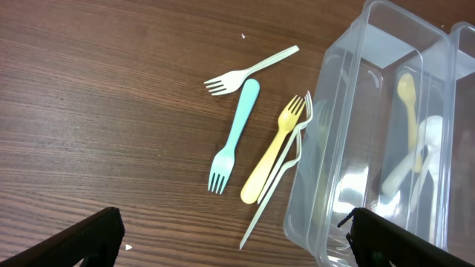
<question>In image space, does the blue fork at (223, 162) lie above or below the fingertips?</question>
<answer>In the picture, the blue fork at (223, 162) is above the fingertips.</answer>
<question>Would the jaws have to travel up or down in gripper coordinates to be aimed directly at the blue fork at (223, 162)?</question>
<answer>The gripper should go down.</answer>
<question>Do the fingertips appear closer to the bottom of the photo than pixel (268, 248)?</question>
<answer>No.</answer>
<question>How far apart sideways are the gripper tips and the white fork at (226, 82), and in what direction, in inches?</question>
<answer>0.5 inches left or so.</answer>
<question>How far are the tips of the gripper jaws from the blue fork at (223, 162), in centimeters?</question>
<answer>It measures 20.0 centimeters.</answer>
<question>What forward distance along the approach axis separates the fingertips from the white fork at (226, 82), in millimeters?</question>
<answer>247 millimeters or so.</answer>
